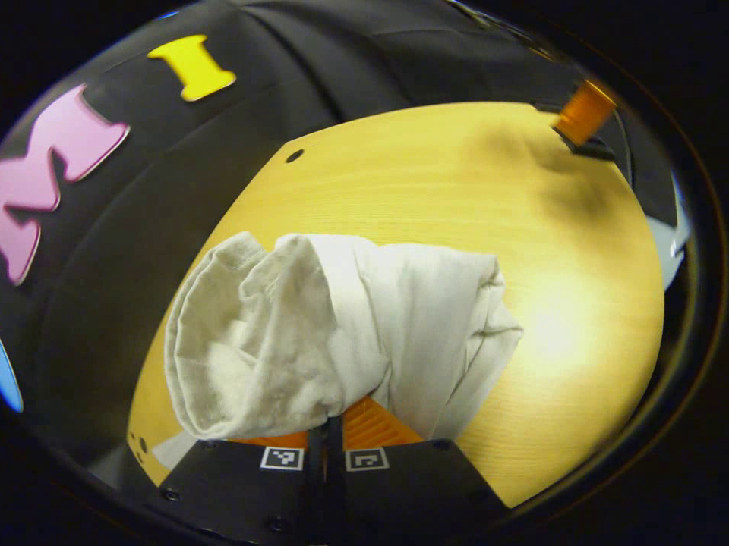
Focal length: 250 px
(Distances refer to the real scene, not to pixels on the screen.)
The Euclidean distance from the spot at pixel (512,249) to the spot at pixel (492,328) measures 13.1 cm.
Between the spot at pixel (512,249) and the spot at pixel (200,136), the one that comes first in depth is the spot at pixel (512,249).
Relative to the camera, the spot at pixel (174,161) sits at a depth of 33.7 cm.
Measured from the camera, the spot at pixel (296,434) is 7.7 cm away.
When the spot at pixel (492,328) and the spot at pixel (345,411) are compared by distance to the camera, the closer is the spot at pixel (345,411).
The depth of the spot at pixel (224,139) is 43.1 cm.
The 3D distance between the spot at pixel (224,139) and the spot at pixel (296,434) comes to 64.5 cm.
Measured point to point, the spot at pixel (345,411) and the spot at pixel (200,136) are 61.4 cm apart.
